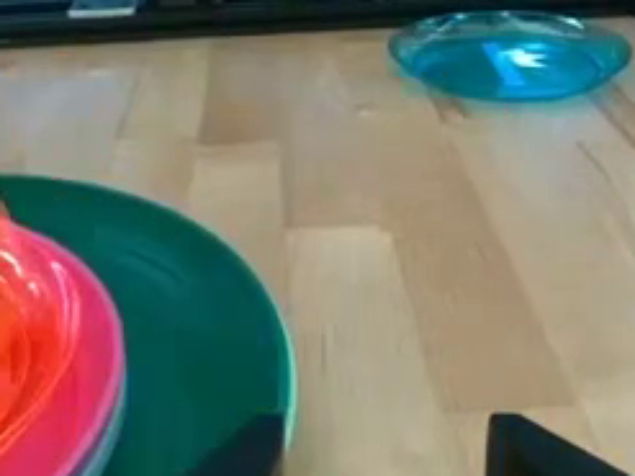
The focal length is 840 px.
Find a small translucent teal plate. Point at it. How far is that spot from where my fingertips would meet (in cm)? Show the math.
Where the fingertips would meet: at (382, 448), depth ≈ 11.0 cm
Small translucent teal plate: at (512, 57), depth ≈ 54.4 cm
Forward = object depth - fingertip depth = 54.4 - 11.0 = 43.4 cm
Right of the fingertips ≈ 12.6 cm
Down from the fingertips ≈ -17.9 cm
Total distance = sqrt(forward^2 + right^2 + down^2) = sqrt(43.4^2 + 12.6^2 + (-17.9)^2) = 48.6 cm
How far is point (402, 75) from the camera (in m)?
0.546
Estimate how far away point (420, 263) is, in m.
0.357
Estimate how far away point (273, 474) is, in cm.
8.7
